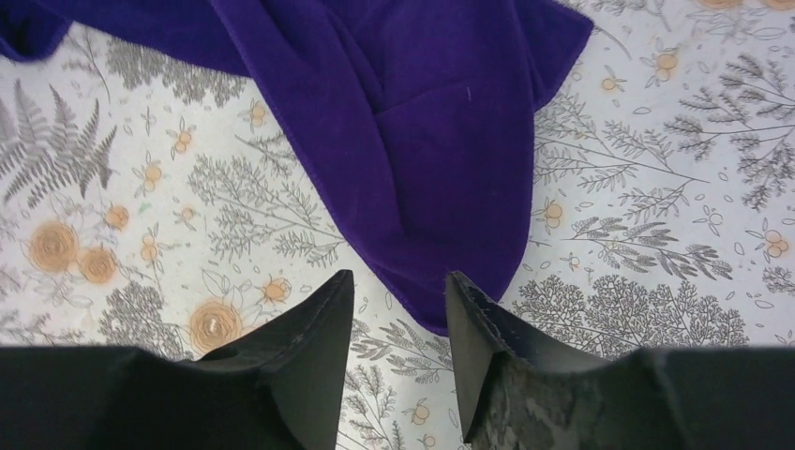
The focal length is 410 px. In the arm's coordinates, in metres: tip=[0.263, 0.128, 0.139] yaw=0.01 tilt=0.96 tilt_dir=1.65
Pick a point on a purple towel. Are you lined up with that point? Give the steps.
Purple towel: at (407, 83)
Where the gripper would land if lowered vertically: (419, 269)
Error right in the image ≈ -0.009 m
Error up in the image ≈ 0.130 m
Image right, in the arm's axes = (cos(yaw), sin(yaw)) = (cos(0.01), sin(0.01)) = (1.000, 0.010)
Image up, in the arm's axes = (-sin(yaw), cos(yaw)) = (-0.010, 1.000)
Move = error right × image right + error up × image up = -0.009 × (1.000, 0.010) + 0.130 × (-0.010, 1.000) = (-0.010, 0.130) m
Target = tip + move = (0.263, 0.128) + (-0.010, 0.130) = (0.253, 0.258) m
Length of the move = √((-0.010)² + 0.130²) = 0.130 m
Lined up (within 0.02 m)? 0.130 ≥ 0.02, so no
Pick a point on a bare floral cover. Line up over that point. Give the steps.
Bare floral cover: at (172, 239)
Where the gripper would land if lowered vertically: (419, 269)
Error right in the image ≈ -0.186 m
Error up in the image ≈ 0.021 m
Image right, in the arm's axes = (cos(yaw), sin(yaw)) = (cos(0.01), sin(0.01)) = (1.000, 0.010)
Image up, in the arm's axes = (-sin(yaw), cos(yaw)) = (-0.010, 1.000)
Move = error right × image right + error up × image up = -0.186 × (1.000, 0.010) + 0.021 × (-0.010, 1.000) = (-0.186, 0.019) m
Target = tip + move = (0.263, 0.128) + (-0.186, 0.019) = (0.077, 0.147) m
Length of the move = √((-0.186)² + 0.019²) = 0.187 m
Lined up before the move (within 0.02 m)? 0.187 ≥ 0.02, so no
